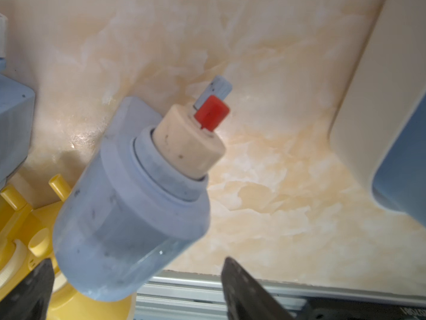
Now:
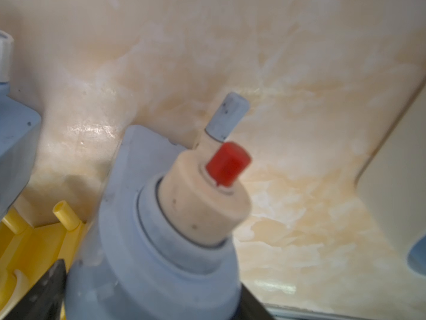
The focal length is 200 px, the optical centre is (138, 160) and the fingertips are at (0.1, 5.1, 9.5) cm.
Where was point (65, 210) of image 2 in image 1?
[59, 181]
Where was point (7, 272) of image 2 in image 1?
[7, 239]
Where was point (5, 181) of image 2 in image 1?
[3, 145]
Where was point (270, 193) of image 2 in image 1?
[251, 155]
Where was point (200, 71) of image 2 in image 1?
[171, 38]
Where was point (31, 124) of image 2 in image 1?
[26, 96]
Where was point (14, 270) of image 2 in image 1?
[14, 239]
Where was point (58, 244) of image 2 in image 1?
[54, 218]
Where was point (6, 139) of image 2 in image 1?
[2, 104]
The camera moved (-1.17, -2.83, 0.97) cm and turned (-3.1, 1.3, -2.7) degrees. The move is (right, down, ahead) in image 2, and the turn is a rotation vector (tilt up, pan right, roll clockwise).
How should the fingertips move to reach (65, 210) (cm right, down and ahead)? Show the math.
Same point in image 1: (59, 181)
Lens distortion: small
With the camera's turn undone = (59, 181) rotated by (3.1, -1.3, 2.7) degrees = (53, 166)
Disparity in y = 166 - 210 = -44 px
Pixels from centre = 166 - 160 = 6 px
Depth = (focal length * move down - pixels from centre * move ahead) / disparity = (200 * (-2.83) - 6 * 0.97) / (-44) = (-566 - 5.82) / (-44) = -571.82 / (-44) = 13.0 cm
Right of the camera ≈ -4.8 cm
Down from the camera ≈ 3.0 cm
Offset = (right, down, depth) - fingertips = (-4.8, 3.0, 13.0) - (0.1, 5.1, 9.5) = (-4.9, -2.1, 3.5) cm
Between the fingers? no
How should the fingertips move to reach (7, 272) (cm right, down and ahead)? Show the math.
Same point in image 1: (7, 239)
Lens distortion: small
With the camera's turn undone = (7, 239) rotated by (3.1, -1.3, 2.7) degrees = (0, 222)
Disparity in y = 222 - 272 = -50 px
Pixels from centre = 222 - 160 = 62 px
Depth = (focal length * move down - pixels from centre * move ahead) / disparity = (200 * (-2.83) - 62 * 0.97) / (-50) = (-566 - 60.14) / (-50) = -626.14 / (-50) = 12.5 cm
Right of the camera ≈ -8.2 cm
Down from the camera ≈ 6.5 cm
Offset = (right, down, depth) - fingertips = (-8.2, 6.5, 12.5) - (0.1, 5.1, 9.5) = (-8.3, 1.4, 3.0) cm
Between the fingers? no
